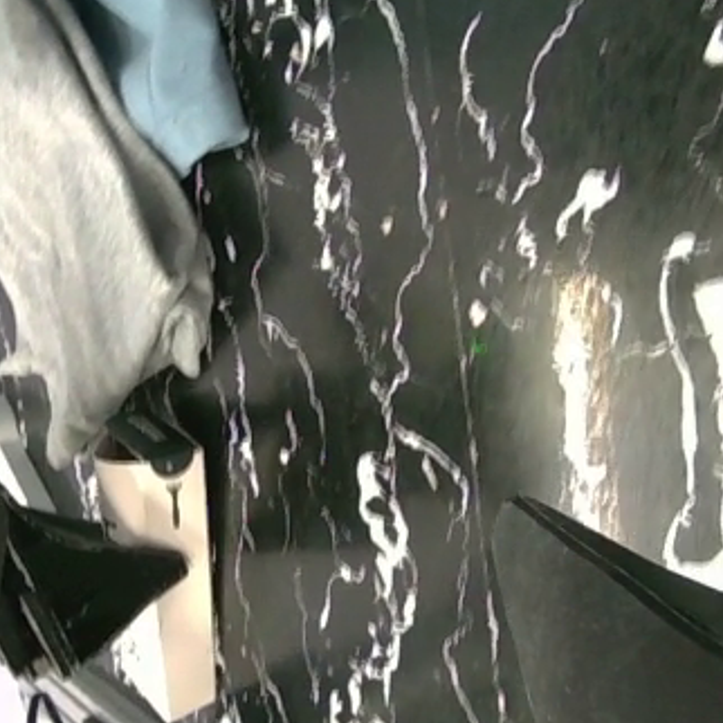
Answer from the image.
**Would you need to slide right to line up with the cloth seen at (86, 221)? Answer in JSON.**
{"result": false}

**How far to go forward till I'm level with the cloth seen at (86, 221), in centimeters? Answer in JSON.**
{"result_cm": 26.2}

